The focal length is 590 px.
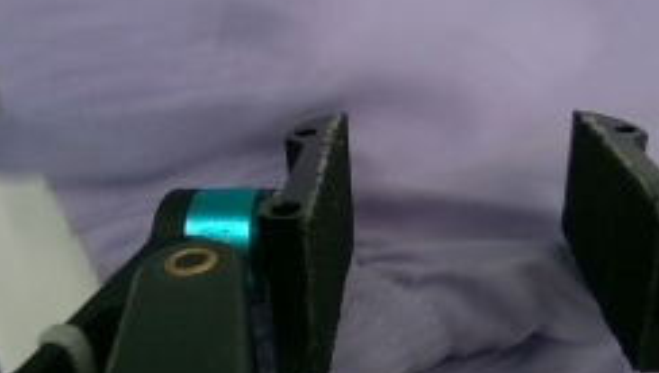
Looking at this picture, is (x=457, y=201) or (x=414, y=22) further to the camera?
(x=414, y=22)

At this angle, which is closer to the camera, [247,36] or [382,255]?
[382,255]

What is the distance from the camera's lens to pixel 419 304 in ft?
0.378

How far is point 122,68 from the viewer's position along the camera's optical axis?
15.8 cm

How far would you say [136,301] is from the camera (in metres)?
0.068

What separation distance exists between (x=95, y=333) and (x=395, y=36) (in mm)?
117

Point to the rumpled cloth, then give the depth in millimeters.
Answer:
(449, 9), 169 millimeters

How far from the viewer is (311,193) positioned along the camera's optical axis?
83mm

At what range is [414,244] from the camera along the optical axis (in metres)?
0.133

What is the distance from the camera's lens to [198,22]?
0.172 m

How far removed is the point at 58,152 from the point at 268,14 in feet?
0.227

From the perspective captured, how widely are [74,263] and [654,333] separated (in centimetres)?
11.8

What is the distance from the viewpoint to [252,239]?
0.084 metres

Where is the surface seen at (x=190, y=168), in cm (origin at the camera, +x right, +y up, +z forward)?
(-3.2, 0.4, 14.3)

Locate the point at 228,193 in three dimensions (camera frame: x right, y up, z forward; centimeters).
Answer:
(-1.5, -0.1, 9.0)

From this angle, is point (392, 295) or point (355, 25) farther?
point (355, 25)

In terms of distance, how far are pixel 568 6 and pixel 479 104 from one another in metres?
0.048

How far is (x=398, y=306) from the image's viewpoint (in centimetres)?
11.6
